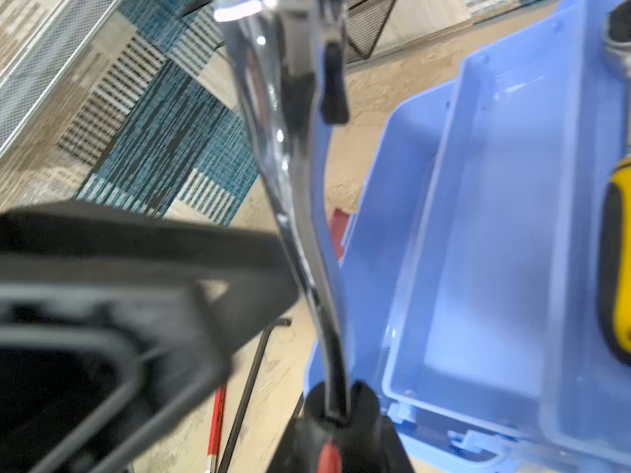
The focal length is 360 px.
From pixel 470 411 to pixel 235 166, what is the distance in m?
0.728

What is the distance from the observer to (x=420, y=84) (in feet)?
1.552

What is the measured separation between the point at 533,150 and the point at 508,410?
0.139m

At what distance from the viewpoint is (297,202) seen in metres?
0.057

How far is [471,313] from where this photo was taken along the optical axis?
0.186m

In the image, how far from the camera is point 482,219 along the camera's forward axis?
20.9cm

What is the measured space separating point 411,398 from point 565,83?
0.198 m

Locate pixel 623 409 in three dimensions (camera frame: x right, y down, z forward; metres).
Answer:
(0.090, 0.047, 0.098)

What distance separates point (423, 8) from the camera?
50.5 cm

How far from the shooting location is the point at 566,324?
10.6 cm

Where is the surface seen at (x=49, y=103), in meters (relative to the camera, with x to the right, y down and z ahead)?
(-0.446, -0.210, 0.633)

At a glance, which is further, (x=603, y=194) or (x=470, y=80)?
(x=470, y=80)

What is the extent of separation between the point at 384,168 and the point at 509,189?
0.137m

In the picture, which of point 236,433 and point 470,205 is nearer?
point 470,205

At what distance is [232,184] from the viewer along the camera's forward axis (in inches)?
31.89

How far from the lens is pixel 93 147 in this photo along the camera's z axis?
674 millimetres

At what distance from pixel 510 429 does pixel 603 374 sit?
3.9cm

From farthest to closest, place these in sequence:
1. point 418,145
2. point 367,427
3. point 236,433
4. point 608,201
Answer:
point 236,433
point 418,145
point 608,201
point 367,427

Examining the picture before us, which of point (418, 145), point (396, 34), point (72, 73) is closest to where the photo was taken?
point (418, 145)

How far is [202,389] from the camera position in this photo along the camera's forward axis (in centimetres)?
5.2

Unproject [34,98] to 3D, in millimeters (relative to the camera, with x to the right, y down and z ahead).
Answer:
(-443, -205, 597)

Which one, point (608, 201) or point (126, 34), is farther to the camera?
point (126, 34)

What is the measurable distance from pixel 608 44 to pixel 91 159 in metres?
0.751
